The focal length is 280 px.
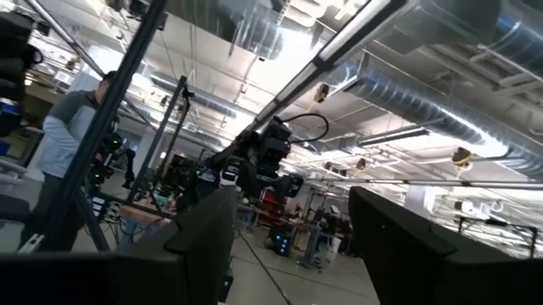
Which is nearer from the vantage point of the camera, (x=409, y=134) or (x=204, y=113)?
(x=409, y=134)

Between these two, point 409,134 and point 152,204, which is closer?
point 152,204

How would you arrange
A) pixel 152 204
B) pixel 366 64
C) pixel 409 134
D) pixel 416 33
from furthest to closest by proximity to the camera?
pixel 409 134 → pixel 366 64 → pixel 152 204 → pixel 416 33

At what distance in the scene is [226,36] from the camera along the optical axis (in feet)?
9.240

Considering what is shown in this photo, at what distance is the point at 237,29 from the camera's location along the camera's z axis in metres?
2.680

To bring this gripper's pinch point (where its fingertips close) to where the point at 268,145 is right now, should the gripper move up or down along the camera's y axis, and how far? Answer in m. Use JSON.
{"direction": "up", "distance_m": 0.031}

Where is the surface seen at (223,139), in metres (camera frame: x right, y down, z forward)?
(-0.899, -0.218, 5.303)

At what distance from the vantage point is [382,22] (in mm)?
1605

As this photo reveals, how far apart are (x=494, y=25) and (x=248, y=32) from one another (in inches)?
75.90

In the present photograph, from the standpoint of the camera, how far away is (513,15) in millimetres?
1609

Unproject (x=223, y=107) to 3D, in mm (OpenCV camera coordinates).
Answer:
(-854, -794, 5034)

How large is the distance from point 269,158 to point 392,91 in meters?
2.679

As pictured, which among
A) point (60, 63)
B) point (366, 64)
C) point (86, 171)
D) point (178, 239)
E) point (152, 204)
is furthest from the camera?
point (60, 63)

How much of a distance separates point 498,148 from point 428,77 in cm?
131.5

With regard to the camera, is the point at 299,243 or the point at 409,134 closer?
the point at 409,134

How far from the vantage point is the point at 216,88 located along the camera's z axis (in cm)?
498.1

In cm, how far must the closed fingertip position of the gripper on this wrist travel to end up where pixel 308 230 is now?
560.6

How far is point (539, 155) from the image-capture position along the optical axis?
3256 millimetres

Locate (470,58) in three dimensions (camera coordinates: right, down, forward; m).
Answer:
(1.810, -0.839, 2.470)

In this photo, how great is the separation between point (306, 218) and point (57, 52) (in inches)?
208.44

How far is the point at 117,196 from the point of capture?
2028 mm

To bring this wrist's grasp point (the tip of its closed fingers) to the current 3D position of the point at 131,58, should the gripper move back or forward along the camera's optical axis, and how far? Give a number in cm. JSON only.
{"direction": "forward", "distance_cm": 61.0}

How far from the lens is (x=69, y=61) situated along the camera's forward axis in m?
4.590

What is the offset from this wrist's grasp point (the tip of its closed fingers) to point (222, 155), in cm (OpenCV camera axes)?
(-15.3, -0.4, 71.4)

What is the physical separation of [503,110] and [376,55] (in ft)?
5.297

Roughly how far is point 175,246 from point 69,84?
5.762 m

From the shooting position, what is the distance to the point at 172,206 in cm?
219.1
